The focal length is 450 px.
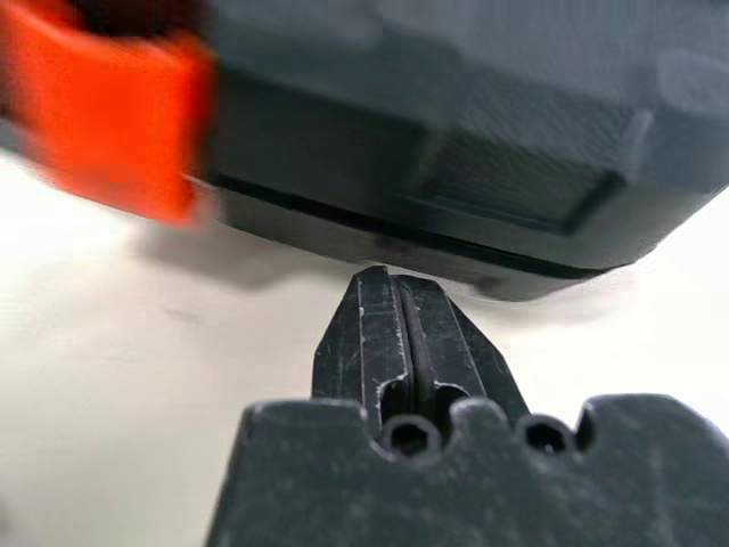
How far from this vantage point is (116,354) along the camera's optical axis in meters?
0.098

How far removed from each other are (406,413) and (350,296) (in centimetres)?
2.3

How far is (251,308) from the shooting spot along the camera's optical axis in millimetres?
105

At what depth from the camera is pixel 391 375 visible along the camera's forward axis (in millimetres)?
62

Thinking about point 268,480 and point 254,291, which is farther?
point 254,291

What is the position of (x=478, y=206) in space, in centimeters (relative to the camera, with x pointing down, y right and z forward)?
(-1.0, 1.9, 7.4)

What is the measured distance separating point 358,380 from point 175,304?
0.061 metres

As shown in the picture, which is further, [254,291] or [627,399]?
[254,291]

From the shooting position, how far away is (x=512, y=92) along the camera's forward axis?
0.061 meters

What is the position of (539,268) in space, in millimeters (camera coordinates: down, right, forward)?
(-1, 34, 87)

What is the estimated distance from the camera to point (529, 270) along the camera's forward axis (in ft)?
0.287

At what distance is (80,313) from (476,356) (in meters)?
0.087

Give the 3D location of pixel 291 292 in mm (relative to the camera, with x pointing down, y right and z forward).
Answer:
(5, -17, 108)

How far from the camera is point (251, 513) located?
0.041 meters

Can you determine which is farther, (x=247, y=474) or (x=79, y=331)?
(x=79, y=331)

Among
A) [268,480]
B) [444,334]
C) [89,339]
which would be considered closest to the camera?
[268,480]

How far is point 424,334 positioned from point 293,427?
0.089ft

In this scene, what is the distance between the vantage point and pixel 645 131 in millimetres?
63

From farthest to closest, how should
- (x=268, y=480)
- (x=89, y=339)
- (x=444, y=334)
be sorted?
1. (x=89, y=339)
2. (x=444, y=334)
3. (x=268, y=480)

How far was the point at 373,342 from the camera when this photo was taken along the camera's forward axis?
6.7 centimetres

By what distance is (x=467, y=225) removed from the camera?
0.078 m

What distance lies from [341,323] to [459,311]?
0.068 feet
